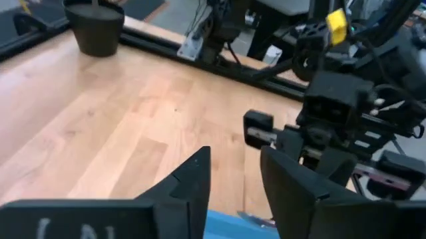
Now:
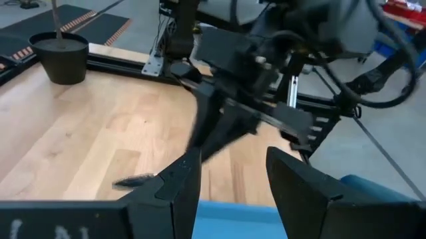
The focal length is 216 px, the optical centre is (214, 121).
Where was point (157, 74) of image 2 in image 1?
[193, 58]
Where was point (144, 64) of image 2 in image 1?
[180, 45]
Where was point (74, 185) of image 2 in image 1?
[90, 173]
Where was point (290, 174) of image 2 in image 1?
on the gripper
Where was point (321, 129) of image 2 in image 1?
[368, 145]
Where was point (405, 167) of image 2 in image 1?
out of view
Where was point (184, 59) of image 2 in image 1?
[226, 45]
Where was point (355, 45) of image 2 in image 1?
moved
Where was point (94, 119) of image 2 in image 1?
[120, 99]
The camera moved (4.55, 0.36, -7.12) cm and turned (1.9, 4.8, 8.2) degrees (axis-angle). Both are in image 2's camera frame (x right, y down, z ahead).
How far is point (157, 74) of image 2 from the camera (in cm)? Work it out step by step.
Same point in image 1: (193, 58)
Lens distortion: small
Corrected for the turn = (193, 58) rotated by (-1.9, -4.8, -8.2) degrees = (167, 70)
Shift in x = 167 − 157 = 10 px
Pixels from centre = 167 − 214 = -47 px
Depth = (focal length × move right − pixels from centre × move ahead) ÷ shift = (216 × 4.55 − (-47) × (-7.12)) ÷ 10 = (982.8 − 334.64) ÷ 10 = 648.16 ÷ 10 = 64.8 cm
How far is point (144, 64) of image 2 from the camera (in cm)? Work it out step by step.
Same point in image 1: (180, 45)
Lens distortion: small
Corrected for the turn = (180, 45) rotated by (-1.9, -4.8, -8.2) degrees = (152, 59)
Shift in x = 152 − 144 = 8 px, too small to triangulate
Estimated depth ≈ 68.5 cm
